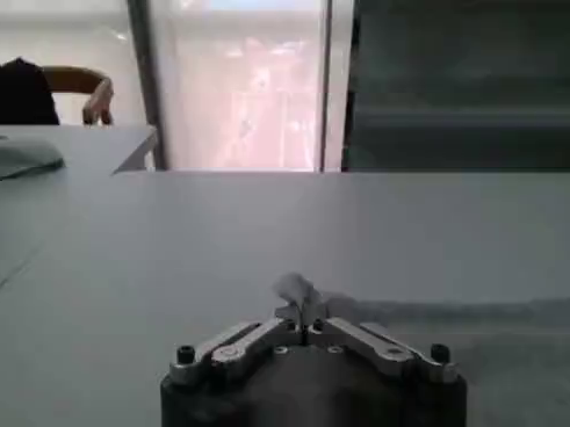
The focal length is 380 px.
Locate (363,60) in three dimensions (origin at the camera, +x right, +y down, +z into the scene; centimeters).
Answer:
(26.0, -50.3, 127.2)

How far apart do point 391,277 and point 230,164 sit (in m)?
1.47

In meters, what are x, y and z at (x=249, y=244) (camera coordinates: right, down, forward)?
(-0.032, 0.027, 0.341)

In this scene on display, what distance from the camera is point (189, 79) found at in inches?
60.50

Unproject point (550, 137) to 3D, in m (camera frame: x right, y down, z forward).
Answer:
(0.934, -0.267, 1.358)

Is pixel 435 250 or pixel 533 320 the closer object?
pixel 533 320

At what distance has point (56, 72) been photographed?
1389mm

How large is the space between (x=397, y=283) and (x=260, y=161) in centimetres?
143.9

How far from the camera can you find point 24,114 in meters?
1.32

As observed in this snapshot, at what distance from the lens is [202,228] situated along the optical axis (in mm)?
365

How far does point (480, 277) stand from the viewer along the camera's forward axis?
0.30m

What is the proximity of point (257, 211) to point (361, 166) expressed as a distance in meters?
1.09

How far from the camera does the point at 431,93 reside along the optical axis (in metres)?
1.11

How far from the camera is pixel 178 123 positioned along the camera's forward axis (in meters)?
1.62

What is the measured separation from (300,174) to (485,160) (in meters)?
1.18

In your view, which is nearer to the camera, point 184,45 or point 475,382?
point 475,382

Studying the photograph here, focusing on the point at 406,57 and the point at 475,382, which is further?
the point at 406,57

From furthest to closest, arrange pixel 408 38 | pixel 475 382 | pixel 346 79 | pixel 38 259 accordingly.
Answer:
pixel 408 38 → pixel 346 79 → pixel 38 259 → pixel 475 382

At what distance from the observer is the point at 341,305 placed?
0.27 metres

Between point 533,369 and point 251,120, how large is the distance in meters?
1.49

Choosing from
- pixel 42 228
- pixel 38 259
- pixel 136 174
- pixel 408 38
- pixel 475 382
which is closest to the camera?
pixel 475 382

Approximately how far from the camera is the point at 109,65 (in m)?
1.52

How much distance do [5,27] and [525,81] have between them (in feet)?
6.21
